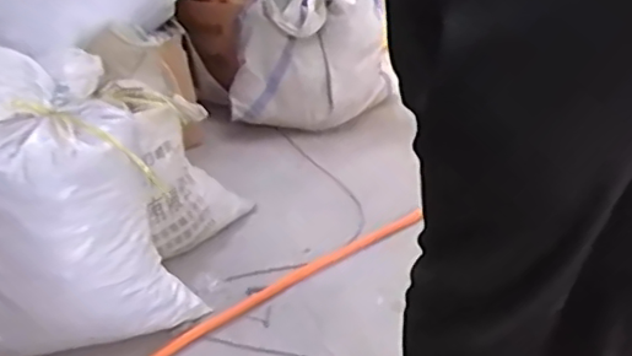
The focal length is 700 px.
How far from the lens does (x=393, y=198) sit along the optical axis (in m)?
1.767

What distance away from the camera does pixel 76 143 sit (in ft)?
4.218

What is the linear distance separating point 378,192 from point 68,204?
816mm

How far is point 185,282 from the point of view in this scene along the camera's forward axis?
60.98 inches

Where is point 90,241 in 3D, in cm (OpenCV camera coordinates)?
(-41.9, 11.7, 129.8)

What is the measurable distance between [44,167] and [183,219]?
1.469 ft

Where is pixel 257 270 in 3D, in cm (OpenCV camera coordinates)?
(-13.7, 21.5, 162.2)

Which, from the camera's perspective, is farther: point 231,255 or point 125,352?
point 231,255

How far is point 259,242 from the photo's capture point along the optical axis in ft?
5.642

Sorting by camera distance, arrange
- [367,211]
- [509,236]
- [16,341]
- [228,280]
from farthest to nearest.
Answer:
[367,211] → [228,280] → [16,341] → [509,236]

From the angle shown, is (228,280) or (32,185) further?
(228,280)

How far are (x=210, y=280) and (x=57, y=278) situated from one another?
1.207ft

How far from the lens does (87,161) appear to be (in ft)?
4.281

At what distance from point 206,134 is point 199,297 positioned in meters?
0.715

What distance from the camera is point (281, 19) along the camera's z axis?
2336mm

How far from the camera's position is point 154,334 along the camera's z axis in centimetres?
146.0

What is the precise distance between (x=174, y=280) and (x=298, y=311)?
0.276 m

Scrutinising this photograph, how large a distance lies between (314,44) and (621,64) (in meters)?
1.669

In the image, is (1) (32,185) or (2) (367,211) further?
(2) (367,211)

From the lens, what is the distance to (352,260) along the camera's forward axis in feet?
5.401

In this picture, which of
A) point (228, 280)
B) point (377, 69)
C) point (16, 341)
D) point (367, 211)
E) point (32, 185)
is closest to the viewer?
point (32, 185)

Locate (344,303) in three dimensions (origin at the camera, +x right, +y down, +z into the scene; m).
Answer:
(0.062, 0.275, 1.531)

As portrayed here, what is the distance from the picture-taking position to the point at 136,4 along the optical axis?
2227 mm
